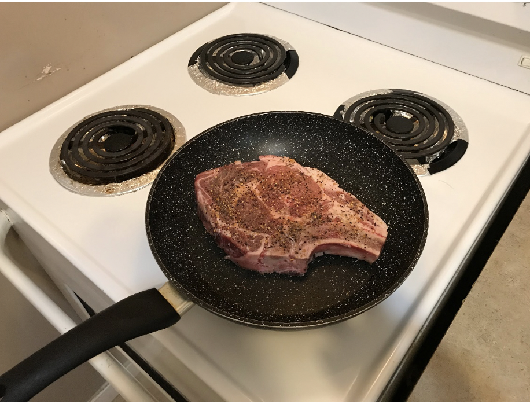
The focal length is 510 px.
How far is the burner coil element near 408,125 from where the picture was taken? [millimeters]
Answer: 684
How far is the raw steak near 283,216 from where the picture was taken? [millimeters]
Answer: 576
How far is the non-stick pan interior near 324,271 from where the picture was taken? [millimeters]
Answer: 570
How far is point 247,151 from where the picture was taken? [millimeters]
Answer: 674
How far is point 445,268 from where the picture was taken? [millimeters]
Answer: 541
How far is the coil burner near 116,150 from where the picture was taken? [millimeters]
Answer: 677
